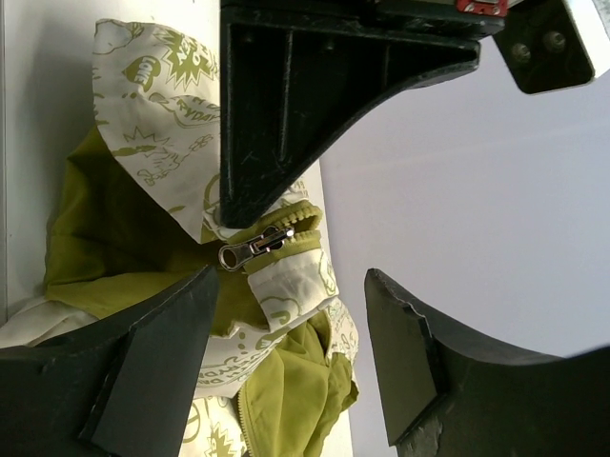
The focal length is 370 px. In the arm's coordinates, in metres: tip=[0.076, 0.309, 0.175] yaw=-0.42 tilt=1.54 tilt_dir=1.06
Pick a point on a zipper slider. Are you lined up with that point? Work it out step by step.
Zipper slider: at (233, 256)
Spot straight below the gripper: (20, 319)
Offset right in the picture: about 0.004 m
Offset up in the picture: about 0.016 m
Picture right, in the arm's axes = (cos(yaw), sin(yaw)) = (cos(-0.42), sin(-0.42)) = (0.913, -0.408)
Picture up, in the arm's axes = (-sin(yaw), cos(yaw)) = (0.408, 0.913)
Move = offset right * picture right + offset up * picture up = 0.004 * (0.913, -0.408) + 0.016 * (0.408, 0.913) = (0.010, 0.013) m
New position = tip + move = (0.076, 0.309) + (0.010, 0.013) = (0.086, 0.322) m
Distance to move = sqrt(0.010^2 + 0.013^2) = 0.016 m
Lined up (within 0.02 m)? 0.016 < 0.02, so yes
